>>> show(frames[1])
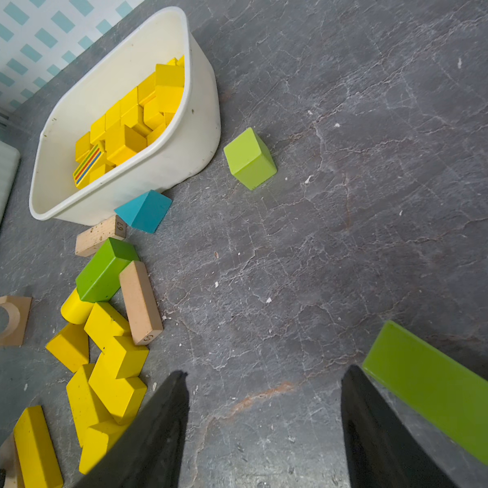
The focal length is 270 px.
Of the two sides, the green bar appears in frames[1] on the left.
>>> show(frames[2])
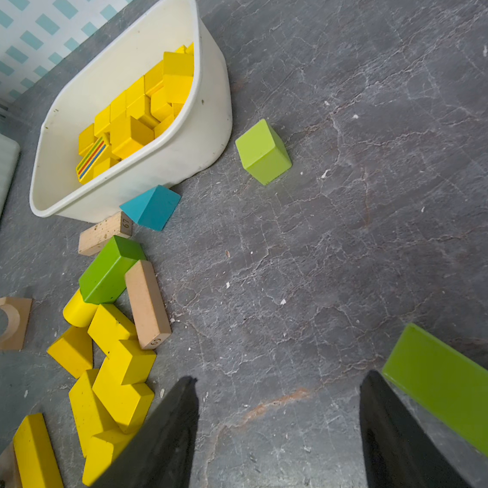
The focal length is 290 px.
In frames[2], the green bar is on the left.
